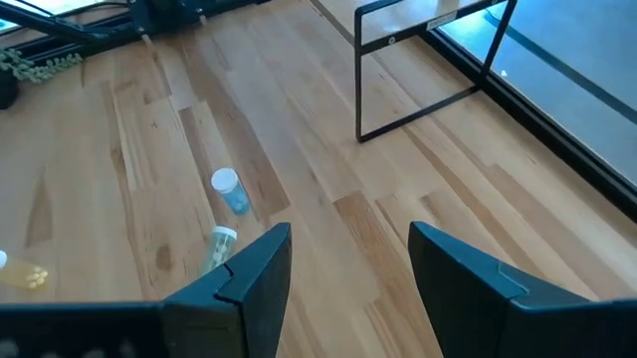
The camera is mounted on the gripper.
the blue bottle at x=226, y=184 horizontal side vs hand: left
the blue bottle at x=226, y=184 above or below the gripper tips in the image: above
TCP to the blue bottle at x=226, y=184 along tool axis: 21.2 centimetres
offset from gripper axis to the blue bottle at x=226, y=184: left 11.2 centimetres / down 6.6 centimetres
